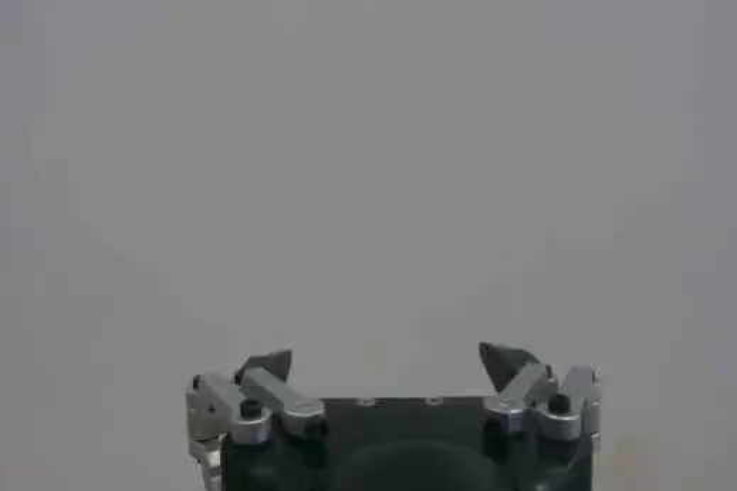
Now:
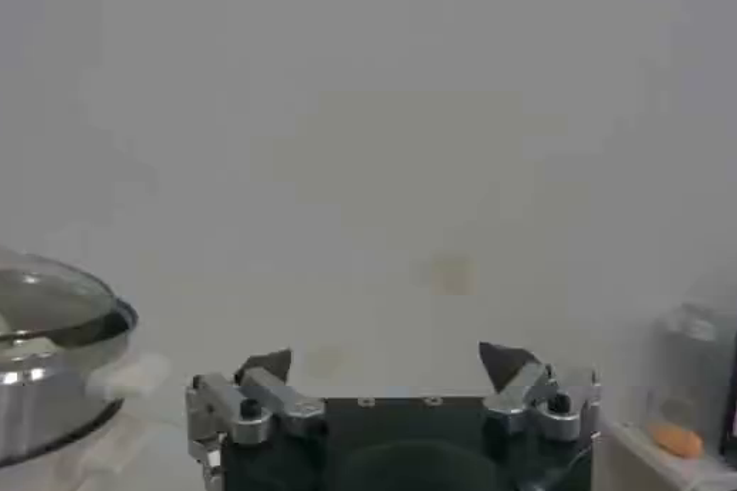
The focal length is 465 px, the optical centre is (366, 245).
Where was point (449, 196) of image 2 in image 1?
[603, 346]
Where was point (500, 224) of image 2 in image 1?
[692, 385]
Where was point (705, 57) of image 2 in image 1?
out of view
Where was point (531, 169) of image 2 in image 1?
[727, 298]
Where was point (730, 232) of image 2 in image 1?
out of view
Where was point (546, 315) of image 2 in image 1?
out of view
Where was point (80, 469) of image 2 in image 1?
out of view
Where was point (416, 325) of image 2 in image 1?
out of view
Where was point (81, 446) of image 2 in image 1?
out of view
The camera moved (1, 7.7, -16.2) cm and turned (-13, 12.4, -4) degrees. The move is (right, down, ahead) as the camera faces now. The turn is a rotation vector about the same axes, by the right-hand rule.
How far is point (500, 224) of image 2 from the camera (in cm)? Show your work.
Same point in image 1: (692, 385)
Lens distortion: small
Corrected for the turn = (692, 385) rotated by (13, -12.4, 4) degrees = (545, 282)
Disparity in y = 282 - 224 = 58 px
Pixels from centre = 282 - 245 = 37 px
Depth = (focal length * move down - pixels from centre * move ahead) / disparity = (465 * 7.7 - 37 * (-16.2)) / 58 = (3580.5 - (-599.4)) / 58 = 4179.9 / 58 = 72.1 cm
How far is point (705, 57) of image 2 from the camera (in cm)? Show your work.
Same point in image 1: out of view, so can't triangulate
Estimated depth ~ 72.0 cm
